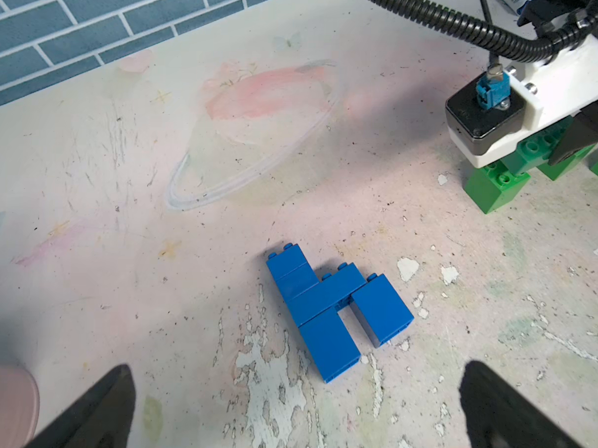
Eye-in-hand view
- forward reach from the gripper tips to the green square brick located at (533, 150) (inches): 6.6
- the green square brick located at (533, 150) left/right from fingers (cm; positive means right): +17.6
